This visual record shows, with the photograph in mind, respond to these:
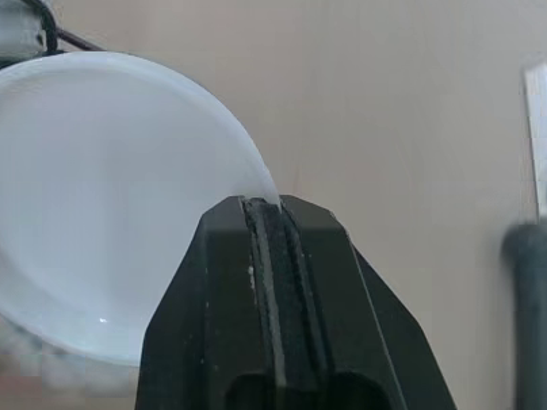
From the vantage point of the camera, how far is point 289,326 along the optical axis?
65 millimetres

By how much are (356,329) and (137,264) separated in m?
0.070

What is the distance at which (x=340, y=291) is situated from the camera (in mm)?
68

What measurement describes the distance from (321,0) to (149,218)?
1.220ft

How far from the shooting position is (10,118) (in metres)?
0.100

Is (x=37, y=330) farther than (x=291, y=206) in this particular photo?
Yes

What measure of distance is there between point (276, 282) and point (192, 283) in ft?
0.038

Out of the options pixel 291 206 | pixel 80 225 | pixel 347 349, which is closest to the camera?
pixel 347 349

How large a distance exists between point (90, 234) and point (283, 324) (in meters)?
0.068

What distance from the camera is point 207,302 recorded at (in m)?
0.065

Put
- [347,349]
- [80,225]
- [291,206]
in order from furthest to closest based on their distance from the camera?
[80,225]
[291,206]
[347,349]

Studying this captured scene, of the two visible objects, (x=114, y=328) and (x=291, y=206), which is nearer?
(x=291, y=206)

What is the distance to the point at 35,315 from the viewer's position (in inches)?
4.73

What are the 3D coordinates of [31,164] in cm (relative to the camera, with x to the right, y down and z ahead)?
(-5.1, -0.8, 10.7)

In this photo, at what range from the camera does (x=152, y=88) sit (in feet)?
0.322

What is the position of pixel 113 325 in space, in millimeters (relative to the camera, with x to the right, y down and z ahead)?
(-39, 29, 127)

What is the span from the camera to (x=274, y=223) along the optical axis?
81 mm

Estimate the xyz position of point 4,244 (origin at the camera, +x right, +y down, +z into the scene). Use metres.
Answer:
(-0.061, 0.009, 0.115)

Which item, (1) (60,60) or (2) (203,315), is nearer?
(2) (203,315)

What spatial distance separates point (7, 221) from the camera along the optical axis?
113 mm

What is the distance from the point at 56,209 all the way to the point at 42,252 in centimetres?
1.2

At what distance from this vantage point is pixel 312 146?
0.392m

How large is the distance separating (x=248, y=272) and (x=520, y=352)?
0.453m
